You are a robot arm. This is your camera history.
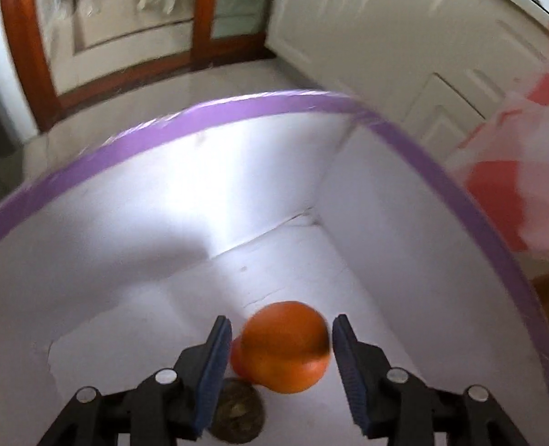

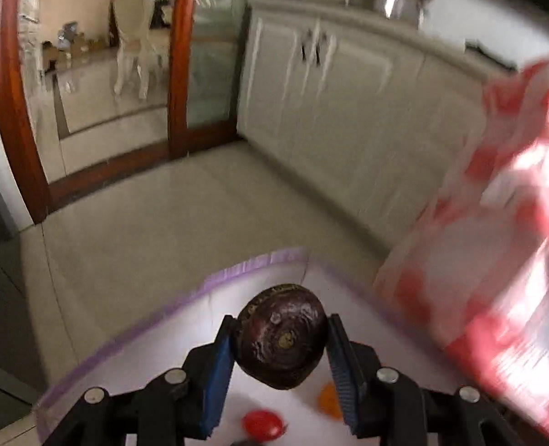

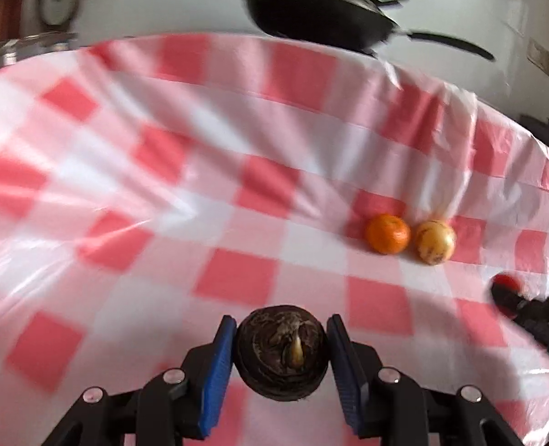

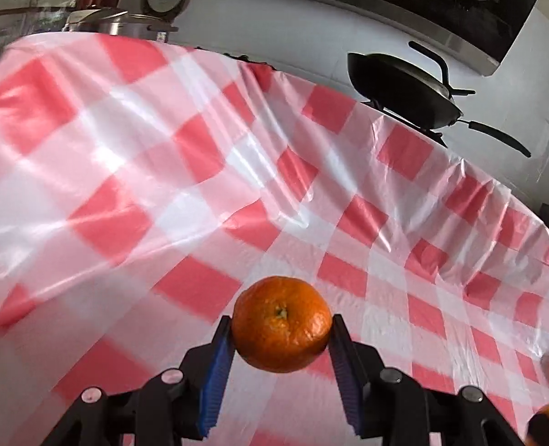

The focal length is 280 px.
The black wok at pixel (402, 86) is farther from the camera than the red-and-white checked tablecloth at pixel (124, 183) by 292 mm.
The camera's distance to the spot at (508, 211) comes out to 289 mm.
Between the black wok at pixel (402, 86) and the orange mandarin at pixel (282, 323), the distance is 572 mm.
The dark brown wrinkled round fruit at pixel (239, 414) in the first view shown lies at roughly 127 mm from the camera.
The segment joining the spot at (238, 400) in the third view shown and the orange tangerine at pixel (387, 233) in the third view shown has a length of 193 mm.
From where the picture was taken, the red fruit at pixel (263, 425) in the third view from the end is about 188 mm away.
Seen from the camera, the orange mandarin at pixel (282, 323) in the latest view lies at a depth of 97 mm.
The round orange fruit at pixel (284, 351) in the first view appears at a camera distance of 97 mm.
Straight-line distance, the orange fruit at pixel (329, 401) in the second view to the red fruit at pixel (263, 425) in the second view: 68 mm.
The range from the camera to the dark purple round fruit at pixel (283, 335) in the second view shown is 103 mm.
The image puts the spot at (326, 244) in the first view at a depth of 217 mm.
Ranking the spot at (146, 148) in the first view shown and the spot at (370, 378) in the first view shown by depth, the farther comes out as the spot at (146, 148) in the first view shown.
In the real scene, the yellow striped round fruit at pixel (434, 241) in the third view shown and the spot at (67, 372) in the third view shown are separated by 319 mm, point to point.
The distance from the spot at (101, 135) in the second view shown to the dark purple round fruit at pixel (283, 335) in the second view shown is 1783 mm.
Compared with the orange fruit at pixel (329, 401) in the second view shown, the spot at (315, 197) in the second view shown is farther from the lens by 1012 mm.
